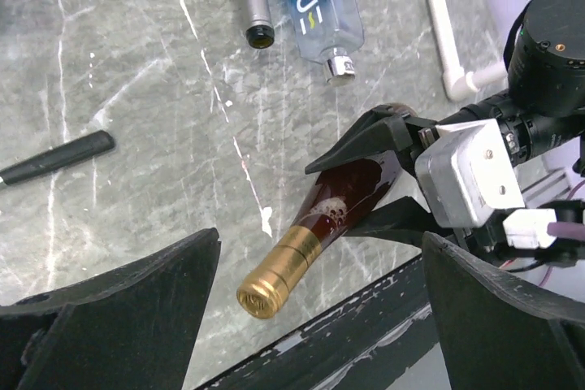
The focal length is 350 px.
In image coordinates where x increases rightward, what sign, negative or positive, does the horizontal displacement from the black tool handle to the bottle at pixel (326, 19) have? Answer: positive
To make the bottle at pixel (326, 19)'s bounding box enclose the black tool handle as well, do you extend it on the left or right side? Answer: left
